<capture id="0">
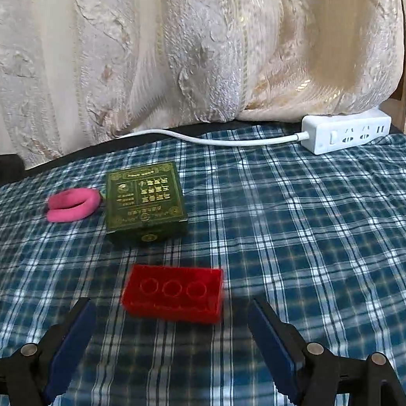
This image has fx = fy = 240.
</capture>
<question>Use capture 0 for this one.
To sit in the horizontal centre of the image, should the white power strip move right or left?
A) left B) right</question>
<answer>A</answer>
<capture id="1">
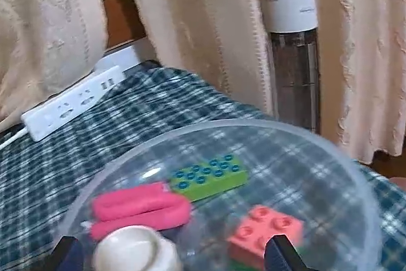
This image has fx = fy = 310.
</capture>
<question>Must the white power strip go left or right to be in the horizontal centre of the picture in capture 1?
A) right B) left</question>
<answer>A</answer>
